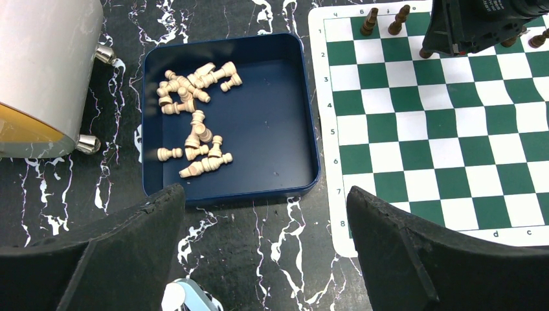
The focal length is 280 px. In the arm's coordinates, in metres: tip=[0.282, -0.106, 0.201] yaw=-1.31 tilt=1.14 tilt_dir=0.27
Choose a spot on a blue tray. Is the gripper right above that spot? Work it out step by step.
Blue tray: at (257, 115)
Spot straight below the gripper: (270, 214)
Error right in the image ≈ -0.016 m
Error up in the image ≈ 0.124 m
Image right, in the arm's axes = (cos(yaw), sin(yaw)) = (cos(-1.31), sin(-1.31)) = (0.258, -0.966)
Image up, in the arm's axes = (-sin(yaw), cos(yaw)) = (0.966, 0.258)
Move = error right × image right + error up × image up = -0.016 × (0.258, -0.966) + 0.124 × (0.966, 0.258) = (0.116, 0.047) m
New position = tip + move = (0.282, -0.106) + (0.116, 0.047) = (0.398, -0.059) m
Length of the move = √(0.116² + 0.047²) = 0.125 m
Lined up (within 0.02 m)? 0.125 ≥ 0.02, so no
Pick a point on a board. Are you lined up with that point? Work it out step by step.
Board: at (435, 129)
Spot straight below the gripper: (270, 214)
Error right in the image ≈ 0.205 m
Error up in the image ≈ 0.101 m
Image right, in the arm's axes = (cos(yaw), sin(yaw)) = (cos(-1.31), sin(-1.31)) = (0.258, -0.966)
Image up, in the arm's axes = (-sin(yaw), cos(yaw)) = (0.966, 0.258)
Move = error right × image right + error up × image up = 0.205 × (0.258, -0.966) + 0.101 × (0.966, 0.258) = (0.150, -0.172) m
New position = tip + move = (0.282, -0.106) + (0.150, -0.172) = (0.432, -0.278) m
Length of the move = √(0.150² + (-0.172)²) = 0.228 m
Lined up (within 0.02 m)? 0.228 ≥ 0.02, so no
